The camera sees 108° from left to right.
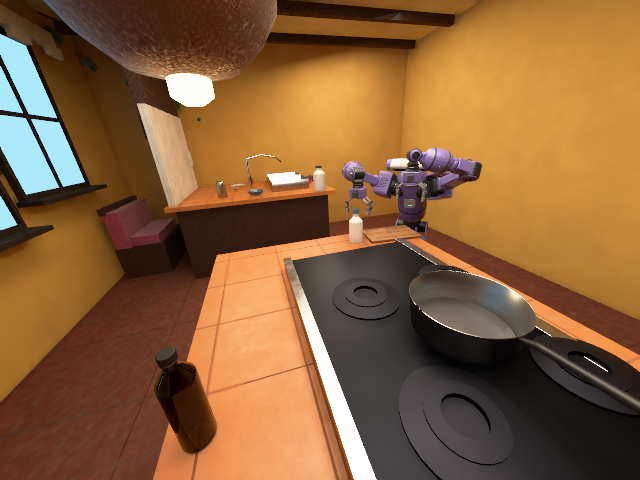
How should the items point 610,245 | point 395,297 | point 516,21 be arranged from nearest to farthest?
point 395,297 → point 610,245 → point 516,21

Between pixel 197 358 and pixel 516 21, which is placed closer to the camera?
pixel 197 358

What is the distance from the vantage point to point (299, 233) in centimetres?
313.1

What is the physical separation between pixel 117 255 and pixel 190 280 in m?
0.964

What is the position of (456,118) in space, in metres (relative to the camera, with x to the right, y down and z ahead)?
(1.939, -1.726, 3.312)

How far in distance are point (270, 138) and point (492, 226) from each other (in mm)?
3547

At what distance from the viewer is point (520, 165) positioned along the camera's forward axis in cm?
261.9

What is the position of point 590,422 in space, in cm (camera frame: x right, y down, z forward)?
(55.9, 37.7, 48.1)

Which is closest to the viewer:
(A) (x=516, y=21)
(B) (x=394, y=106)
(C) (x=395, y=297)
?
(C) (x=395, y=297)

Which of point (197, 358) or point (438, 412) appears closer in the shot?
point (438, 412)

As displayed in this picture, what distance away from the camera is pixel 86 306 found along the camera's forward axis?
2455 mm

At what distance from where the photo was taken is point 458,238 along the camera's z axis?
3608 millimetres

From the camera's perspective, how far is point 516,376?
58.0cm

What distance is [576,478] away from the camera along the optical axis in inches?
15.98

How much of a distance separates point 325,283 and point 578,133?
282.9 centimetres

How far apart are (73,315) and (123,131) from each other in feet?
8.416

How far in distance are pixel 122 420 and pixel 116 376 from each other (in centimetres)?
42.1

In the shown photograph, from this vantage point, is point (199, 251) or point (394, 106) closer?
point (199, 251)

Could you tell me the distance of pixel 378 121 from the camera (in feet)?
14.118

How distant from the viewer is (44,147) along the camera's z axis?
85.80 inches

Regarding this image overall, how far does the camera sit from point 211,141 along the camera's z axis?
3688 millimetres

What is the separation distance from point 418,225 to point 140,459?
2.394 metres

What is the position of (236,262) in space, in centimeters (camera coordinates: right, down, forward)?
(-48.5, 13.1, 135.3)
